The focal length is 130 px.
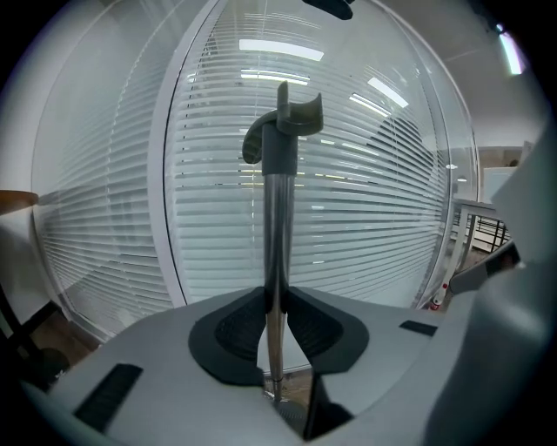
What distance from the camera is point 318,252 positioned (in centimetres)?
27.3

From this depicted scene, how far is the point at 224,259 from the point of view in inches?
9.14

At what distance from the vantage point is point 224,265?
0.235 m

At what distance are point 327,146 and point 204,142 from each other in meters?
0.223

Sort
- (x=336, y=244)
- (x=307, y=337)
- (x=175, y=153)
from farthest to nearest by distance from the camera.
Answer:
(x=336, y=244)
(x=175, y=153)
(x=307, y=337)

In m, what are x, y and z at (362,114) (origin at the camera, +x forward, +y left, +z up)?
(0.228, -0.202, 0.258)

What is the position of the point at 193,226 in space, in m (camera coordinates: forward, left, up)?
(0.208, 0.147, -0.006)

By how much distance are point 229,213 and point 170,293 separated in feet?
0.726

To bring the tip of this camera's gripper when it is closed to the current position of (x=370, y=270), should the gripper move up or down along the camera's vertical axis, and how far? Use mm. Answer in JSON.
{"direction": "down", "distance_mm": 91}

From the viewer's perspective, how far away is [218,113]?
0.175 m

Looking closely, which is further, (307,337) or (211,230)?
(211,230)

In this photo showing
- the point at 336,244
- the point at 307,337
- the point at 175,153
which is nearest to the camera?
the point at 307,337

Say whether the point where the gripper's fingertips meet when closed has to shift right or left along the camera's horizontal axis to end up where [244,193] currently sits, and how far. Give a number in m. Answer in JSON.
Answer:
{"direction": "left", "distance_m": 0.063}

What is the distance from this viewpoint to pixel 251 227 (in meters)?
0.230

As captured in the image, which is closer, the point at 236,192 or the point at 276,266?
the point at 276,266

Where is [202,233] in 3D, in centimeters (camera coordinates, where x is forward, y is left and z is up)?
(21.4, 13.3, -1.9)

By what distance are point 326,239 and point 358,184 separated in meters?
0.141

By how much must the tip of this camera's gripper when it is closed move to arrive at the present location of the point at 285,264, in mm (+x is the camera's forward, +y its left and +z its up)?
(-18, 3, 23)

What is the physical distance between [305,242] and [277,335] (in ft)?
0.597

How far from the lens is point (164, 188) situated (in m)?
0.180

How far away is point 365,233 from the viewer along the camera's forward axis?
295mm

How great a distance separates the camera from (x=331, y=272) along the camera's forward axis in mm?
295

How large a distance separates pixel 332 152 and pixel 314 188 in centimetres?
8.3

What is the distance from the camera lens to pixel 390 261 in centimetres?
35.2

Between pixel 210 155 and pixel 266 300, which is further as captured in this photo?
pixel 210 155

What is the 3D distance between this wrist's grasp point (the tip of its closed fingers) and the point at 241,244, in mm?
144

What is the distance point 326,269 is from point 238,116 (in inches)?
14.21
